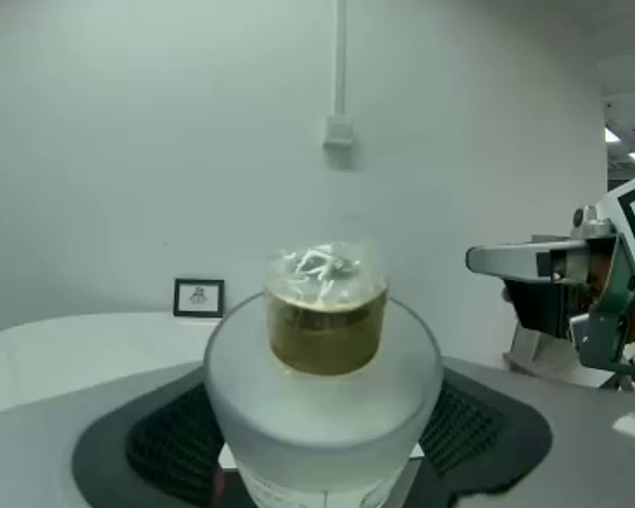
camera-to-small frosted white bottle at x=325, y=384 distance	6.2 centimetres
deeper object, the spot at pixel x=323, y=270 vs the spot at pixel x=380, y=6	the spot at pixel x=380, y=6
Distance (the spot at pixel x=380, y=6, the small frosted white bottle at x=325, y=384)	116.7 centimetres
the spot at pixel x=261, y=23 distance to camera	66.5 centimetres
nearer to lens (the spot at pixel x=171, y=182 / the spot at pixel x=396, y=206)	the spot at pixel x=171, y=182
